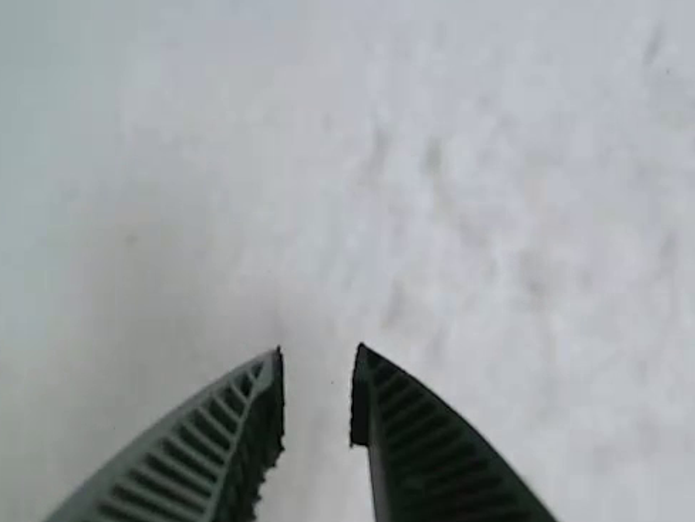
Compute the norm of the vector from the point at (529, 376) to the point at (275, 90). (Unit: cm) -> 11 centimeters
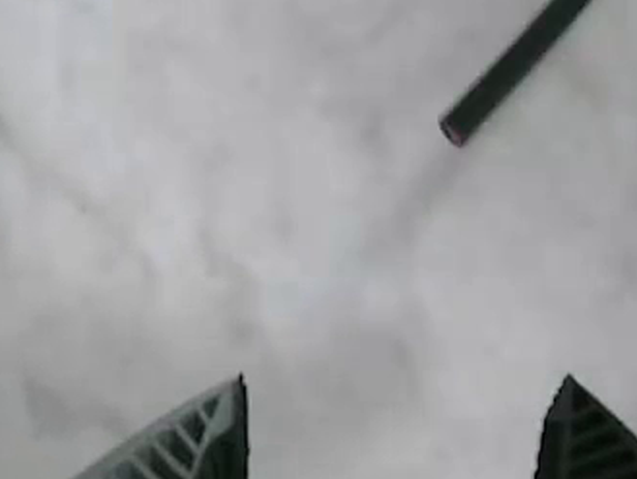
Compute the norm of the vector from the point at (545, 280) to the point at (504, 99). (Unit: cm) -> 3 centimeters
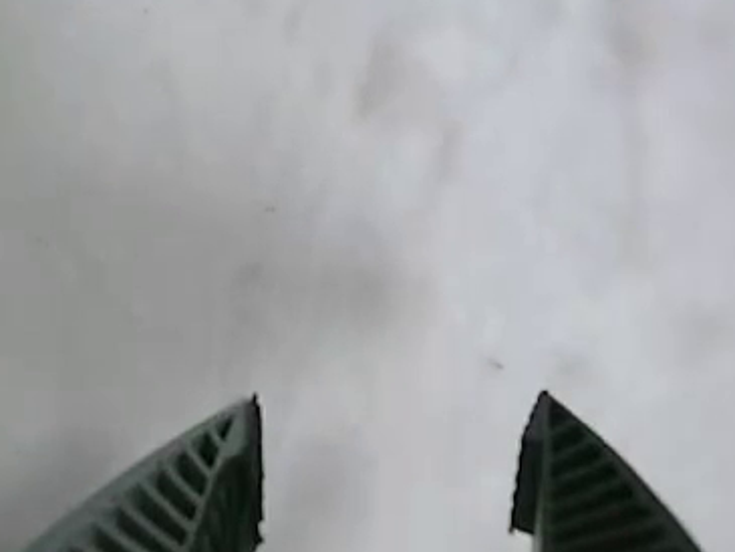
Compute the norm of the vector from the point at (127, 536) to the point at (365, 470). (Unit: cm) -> 6 centimeters
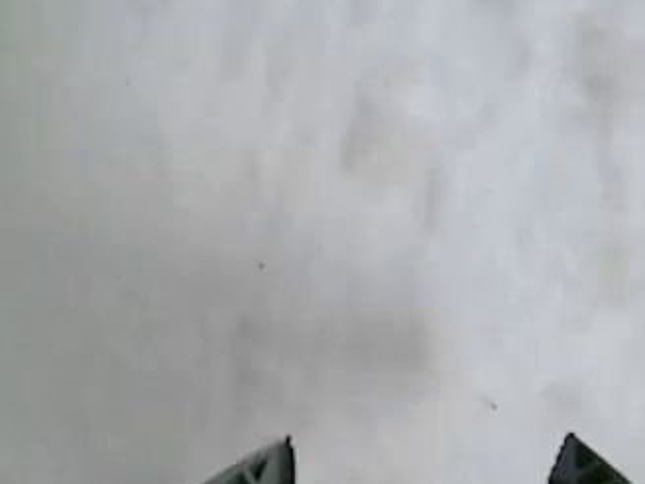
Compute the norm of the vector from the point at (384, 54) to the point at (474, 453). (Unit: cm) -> 6 centimeters
